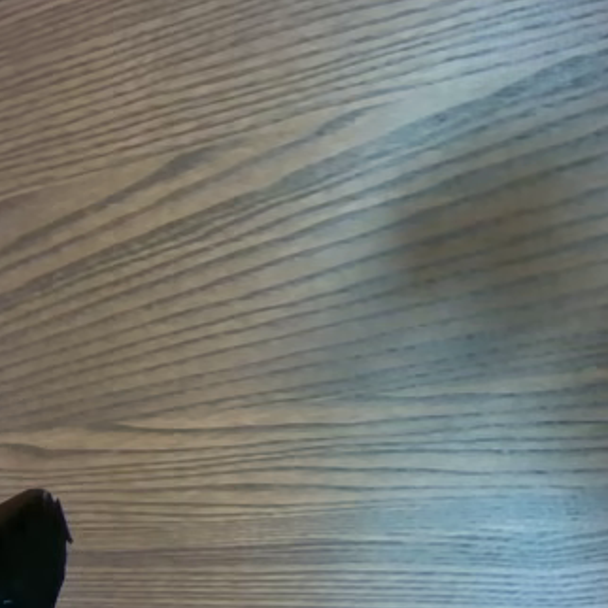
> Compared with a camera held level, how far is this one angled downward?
67°
